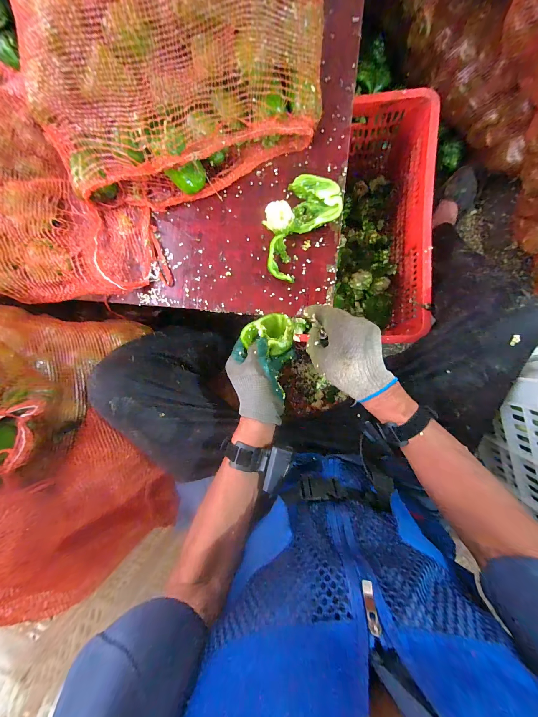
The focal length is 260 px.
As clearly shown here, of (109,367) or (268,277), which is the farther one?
(268,277)

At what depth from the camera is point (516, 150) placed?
0.64m

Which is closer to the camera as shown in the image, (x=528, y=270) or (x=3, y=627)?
(x=3, y=627)

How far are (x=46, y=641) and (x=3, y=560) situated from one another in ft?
0.62

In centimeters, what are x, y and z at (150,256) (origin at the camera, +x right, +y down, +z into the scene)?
(-24.2, -21.0, 53.1)

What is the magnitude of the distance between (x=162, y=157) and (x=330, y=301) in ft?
1.25

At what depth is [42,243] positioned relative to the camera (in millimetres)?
495

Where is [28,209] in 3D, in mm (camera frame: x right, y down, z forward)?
(-448, -277, 483)

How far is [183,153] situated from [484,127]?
733 millimetres

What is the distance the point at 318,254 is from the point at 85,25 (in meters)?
0.47

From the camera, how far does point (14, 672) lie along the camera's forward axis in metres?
0.42

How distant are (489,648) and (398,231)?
0.75 meters

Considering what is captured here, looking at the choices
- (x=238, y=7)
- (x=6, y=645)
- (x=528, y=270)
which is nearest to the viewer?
(x=238, y=7)

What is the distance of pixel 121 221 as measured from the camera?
533 mm

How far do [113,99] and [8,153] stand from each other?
25.1 cm

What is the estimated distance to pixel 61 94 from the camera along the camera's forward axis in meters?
0.42

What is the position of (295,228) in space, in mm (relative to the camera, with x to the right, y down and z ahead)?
(49, -244, 484)

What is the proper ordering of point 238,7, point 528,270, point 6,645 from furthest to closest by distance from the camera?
point 528,270
point 6,645
point 238,7

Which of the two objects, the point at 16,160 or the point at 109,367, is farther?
the point at 16,160

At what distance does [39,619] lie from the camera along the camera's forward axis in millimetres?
487

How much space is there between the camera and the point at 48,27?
37.9 cm

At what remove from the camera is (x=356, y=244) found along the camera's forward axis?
74.3 centimetres

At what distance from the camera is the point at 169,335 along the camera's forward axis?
575 millimetres
